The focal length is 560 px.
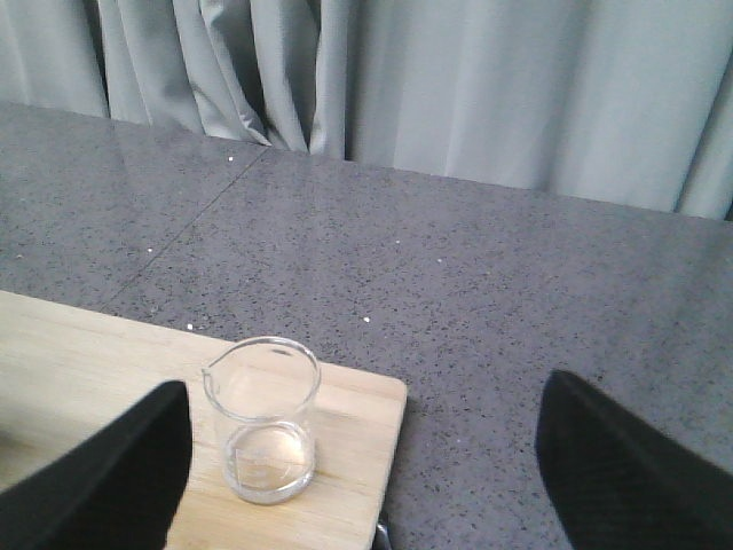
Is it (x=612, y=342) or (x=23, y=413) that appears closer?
(x=23, y=413)

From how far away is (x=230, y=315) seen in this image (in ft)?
1.278

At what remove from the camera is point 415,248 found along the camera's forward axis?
481 millimetres

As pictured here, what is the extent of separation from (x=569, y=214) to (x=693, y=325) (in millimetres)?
168

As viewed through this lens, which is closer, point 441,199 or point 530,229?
point 530,229

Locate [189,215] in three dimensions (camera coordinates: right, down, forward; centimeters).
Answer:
(-16.0, -4.1, 49.7)

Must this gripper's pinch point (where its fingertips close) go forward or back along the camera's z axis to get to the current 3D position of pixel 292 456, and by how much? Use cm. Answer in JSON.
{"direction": "forward", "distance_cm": 12.7}

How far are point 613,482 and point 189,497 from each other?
8.38 inches

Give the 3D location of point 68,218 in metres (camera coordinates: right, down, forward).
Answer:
(-0.256, -0.037, 0.478)

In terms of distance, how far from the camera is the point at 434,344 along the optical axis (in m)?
0.380

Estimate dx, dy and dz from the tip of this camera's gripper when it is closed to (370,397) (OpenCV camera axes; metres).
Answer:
(-0.001, 0.043, 0.195)

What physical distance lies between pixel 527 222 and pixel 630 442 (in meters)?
0.459

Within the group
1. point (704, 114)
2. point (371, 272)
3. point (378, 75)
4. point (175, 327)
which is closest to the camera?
point (175, 327)

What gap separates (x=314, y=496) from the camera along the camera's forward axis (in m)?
0.259

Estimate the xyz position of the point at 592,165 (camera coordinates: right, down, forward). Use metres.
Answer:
(0.227, -0.099, 0.578)

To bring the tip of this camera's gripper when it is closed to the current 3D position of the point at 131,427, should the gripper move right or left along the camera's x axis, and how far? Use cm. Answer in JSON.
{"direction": "left", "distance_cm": 4.2}

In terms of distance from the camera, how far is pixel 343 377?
12.73 inches

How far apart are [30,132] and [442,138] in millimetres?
448

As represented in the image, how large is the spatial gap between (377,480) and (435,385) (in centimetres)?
9.2

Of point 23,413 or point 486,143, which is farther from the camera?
point 486,143

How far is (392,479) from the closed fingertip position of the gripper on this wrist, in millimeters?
192

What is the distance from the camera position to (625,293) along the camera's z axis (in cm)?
44.7

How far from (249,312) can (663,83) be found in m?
0.419

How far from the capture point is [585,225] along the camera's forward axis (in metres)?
0.536

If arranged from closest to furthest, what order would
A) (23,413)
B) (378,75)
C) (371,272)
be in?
(23,413) < (371,272) < (378,75)

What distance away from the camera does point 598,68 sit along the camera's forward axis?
0.530m

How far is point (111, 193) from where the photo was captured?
520 mm
